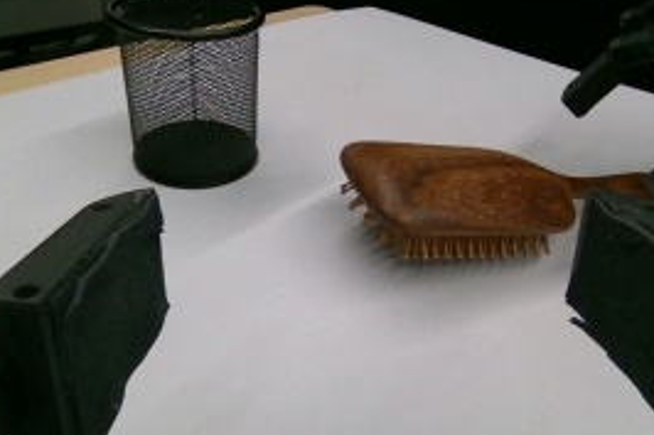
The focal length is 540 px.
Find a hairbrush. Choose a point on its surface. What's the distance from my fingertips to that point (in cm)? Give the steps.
Where the fingertips would meet: at (381, 228), depth ~ 11.2 cm
Hairbrush: at (458, 188), depth ~ 28.4 cm
Forward = object depth - fingertip depth = 28.4 - 11.2 = 17.2 cm
Right of the fingertips ~ 5.6 cm
Down from the fingertips ~ -1.8 cm
Total distance = sqrt(forward**2 + right**2 + down**2) = sqrt(17.2**2 + 5.6**2 + (-1.8)**2) = 18.2 cm
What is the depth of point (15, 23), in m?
1.60
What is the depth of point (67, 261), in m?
0.07
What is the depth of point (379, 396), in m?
0.23
